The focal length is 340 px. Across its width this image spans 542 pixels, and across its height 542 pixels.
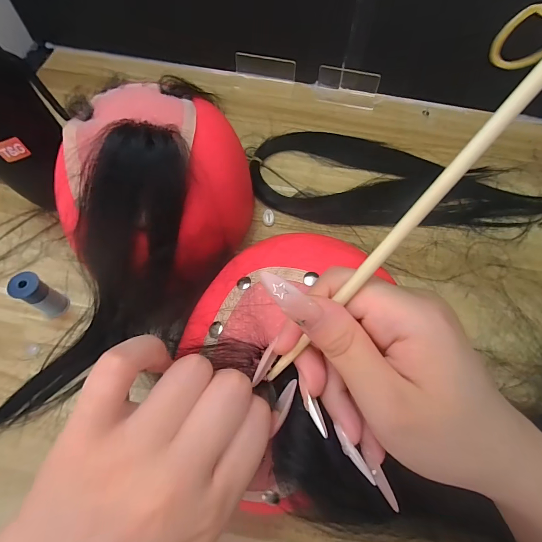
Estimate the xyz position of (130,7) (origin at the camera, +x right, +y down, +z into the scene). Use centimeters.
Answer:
(-22.2, -41.9, 52.8)

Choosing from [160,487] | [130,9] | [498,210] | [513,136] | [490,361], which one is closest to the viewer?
[160,487]

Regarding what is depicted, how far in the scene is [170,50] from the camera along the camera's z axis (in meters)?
0.585

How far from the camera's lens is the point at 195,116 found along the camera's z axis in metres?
0.268

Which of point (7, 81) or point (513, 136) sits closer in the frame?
point (7, 81)

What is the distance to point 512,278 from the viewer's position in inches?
13.01

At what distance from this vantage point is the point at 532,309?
31.7 centimetres

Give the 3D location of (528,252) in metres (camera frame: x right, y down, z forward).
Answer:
(0.273, -0.020, 0.344)

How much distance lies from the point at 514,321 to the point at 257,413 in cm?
28.5

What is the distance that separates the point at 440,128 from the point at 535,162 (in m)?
0.119

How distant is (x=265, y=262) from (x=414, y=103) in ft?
1.202

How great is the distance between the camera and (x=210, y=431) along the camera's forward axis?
0.448ft

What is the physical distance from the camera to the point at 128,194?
0.242m

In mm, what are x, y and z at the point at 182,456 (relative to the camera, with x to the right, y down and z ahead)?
(-33, 69, 133)

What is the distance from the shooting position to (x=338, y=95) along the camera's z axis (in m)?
0.447

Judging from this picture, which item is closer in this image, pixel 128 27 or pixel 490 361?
pixel 490 361

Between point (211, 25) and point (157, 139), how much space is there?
1.576ft

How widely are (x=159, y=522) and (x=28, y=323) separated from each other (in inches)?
9.84

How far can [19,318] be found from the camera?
30.7 cm

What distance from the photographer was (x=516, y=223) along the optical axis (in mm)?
361

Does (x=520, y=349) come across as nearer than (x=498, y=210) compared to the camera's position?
Yes

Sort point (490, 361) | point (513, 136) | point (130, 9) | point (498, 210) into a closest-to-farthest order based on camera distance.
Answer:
point (490, 361) < point (498, 210) < point (513, 136) < point (130, 9)

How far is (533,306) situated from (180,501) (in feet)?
1.145
